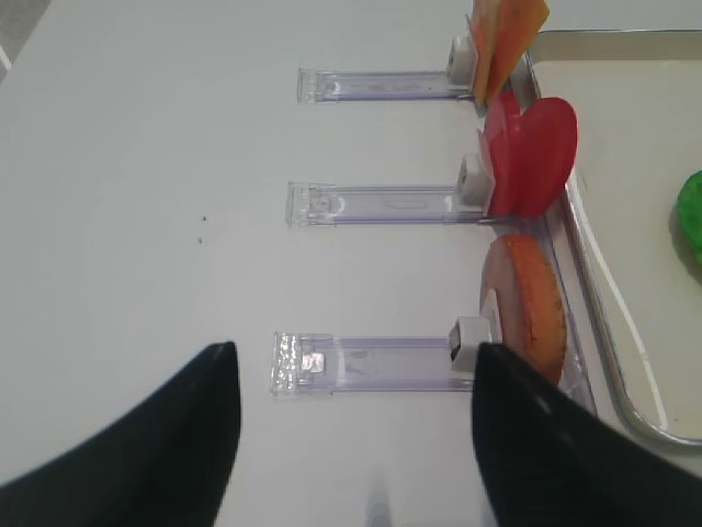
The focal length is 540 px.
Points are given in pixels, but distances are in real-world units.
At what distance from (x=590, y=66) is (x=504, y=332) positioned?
1.074ft

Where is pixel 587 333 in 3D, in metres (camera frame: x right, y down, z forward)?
(0.148, 0.059, 0.340)

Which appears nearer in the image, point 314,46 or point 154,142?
point 154,142

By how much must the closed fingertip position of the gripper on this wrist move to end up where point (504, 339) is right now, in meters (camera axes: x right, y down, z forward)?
(0.075, 0.022, 0.148)

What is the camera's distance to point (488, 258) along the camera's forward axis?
30.3cm

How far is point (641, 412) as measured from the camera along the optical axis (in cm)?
31.1

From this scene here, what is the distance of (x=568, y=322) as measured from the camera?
34.3cm

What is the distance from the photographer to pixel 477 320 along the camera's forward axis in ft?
0.970

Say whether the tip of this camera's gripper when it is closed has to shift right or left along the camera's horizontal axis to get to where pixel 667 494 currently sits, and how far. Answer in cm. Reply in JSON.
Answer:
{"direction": "right", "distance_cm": 3.6}

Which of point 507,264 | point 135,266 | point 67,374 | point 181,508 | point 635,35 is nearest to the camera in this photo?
point 181,508

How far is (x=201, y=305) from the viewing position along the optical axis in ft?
1.178

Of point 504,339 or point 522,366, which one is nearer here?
point 522,366

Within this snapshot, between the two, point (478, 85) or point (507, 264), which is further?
point (478, 85)

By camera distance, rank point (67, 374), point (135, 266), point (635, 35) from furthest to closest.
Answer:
point (635, 35), point (135, 266), point (67, 374)

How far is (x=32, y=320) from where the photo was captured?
0.356 m

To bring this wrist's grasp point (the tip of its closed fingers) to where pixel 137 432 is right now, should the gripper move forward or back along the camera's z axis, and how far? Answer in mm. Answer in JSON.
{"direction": "back", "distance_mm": 40}

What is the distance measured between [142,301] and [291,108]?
0.212m

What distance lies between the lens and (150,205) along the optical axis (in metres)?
0.412

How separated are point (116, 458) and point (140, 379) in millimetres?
280

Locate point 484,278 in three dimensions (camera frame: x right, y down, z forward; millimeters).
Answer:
(77, 23, 314)

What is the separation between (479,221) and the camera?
394 millimetres

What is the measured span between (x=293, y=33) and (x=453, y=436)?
1.350ft

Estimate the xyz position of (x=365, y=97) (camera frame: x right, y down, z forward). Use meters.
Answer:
(0.012, -0.126, 0.480)

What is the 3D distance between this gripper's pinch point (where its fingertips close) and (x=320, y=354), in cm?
22.0

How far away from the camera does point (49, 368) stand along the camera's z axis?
0.336m

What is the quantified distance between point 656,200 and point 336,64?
0.296 metres

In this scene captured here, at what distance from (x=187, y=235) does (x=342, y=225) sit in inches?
4.49
